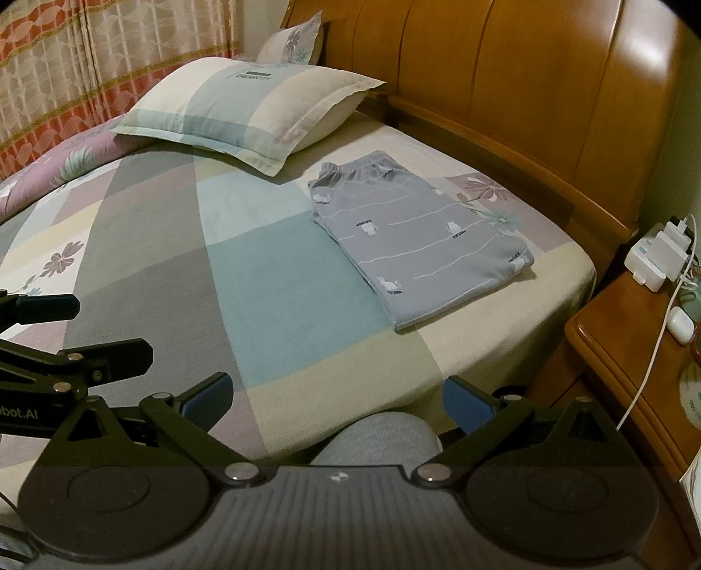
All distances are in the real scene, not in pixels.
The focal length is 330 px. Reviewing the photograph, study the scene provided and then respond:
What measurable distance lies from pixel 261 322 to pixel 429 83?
1.998 ft

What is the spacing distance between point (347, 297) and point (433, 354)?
0.110 m

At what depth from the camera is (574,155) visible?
33.9cm

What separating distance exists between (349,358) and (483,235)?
22.0 centimetres

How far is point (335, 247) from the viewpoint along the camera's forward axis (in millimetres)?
405

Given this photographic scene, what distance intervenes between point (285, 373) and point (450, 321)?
17.1 centimetres

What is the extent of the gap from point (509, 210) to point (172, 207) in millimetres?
570

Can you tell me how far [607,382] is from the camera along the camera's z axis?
0.855 feet

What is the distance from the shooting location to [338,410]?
26.6 centimetres

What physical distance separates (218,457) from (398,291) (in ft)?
0.963

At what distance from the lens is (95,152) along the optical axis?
73.0 centimetres

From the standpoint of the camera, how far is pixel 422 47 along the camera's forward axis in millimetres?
540

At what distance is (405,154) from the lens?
59.8 centimetres

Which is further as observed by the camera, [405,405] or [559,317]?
[559,317]

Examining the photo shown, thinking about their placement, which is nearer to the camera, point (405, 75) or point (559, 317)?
point (559, 317)

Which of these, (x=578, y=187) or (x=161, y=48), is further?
(x=161, y=48)

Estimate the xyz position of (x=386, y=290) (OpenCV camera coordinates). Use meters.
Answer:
(0.045, -0.012, 0.342)

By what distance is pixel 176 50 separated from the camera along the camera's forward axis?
1.644m

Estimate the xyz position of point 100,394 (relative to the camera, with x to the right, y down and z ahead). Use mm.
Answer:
(-256, 97, 265)

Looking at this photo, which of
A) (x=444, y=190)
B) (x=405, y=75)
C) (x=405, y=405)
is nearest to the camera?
(x=405, y=405)

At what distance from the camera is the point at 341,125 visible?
2.362ft

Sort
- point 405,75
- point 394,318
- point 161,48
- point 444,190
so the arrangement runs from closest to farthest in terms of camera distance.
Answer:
1. point 394,318
2. point 444,190
3. point 405,75
4. point 161,48

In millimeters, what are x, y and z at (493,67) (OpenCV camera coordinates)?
(259, -405, 411)
